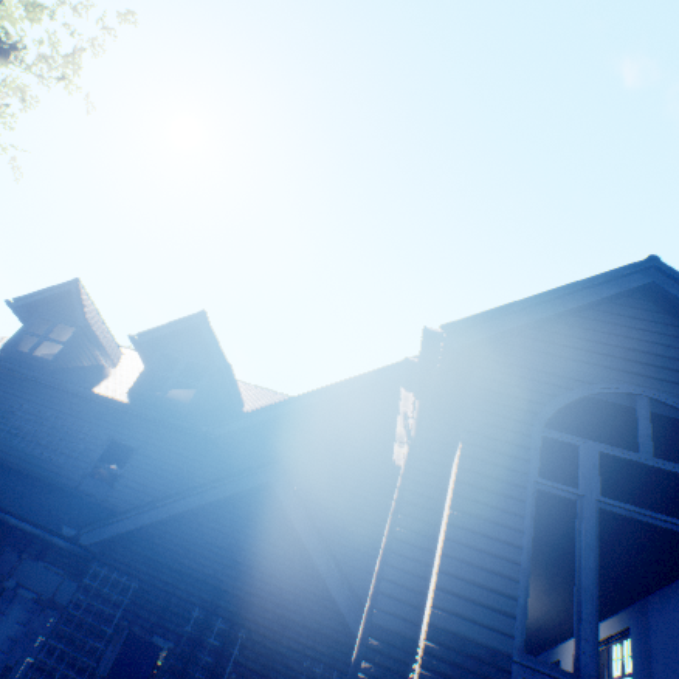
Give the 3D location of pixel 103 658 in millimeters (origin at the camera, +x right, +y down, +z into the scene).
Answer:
(-3793, 5026, 8146)

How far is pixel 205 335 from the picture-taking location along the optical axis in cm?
1487

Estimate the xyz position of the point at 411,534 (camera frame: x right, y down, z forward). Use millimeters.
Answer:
(908, 2507, 6827)

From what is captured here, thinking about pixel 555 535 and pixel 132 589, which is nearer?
pixel 132 589

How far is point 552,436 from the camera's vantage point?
636 cm

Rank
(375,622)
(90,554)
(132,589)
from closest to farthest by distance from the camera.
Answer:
(375,622) → (132,589) → (90,554)

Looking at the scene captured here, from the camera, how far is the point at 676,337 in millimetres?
7212

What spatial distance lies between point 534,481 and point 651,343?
281 centimetres

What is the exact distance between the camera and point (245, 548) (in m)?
9.16

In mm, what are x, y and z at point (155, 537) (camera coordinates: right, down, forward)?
(-3413, 3597, 9281)

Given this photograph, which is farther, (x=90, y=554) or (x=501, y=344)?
(x=90, y=554)

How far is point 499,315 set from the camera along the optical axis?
6768 mm

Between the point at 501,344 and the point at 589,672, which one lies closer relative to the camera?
the point at 589,672

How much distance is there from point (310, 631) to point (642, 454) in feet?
18.5

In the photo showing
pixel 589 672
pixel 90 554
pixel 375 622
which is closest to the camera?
pixel 589 672

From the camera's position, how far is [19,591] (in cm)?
1105

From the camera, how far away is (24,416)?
44.9 feet

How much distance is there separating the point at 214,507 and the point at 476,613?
18.8 ft

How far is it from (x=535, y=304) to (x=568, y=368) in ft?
3.11

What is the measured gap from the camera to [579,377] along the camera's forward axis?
6856 mm

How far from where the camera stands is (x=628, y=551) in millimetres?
9852

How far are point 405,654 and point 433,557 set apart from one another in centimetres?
111

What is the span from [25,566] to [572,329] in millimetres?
15578
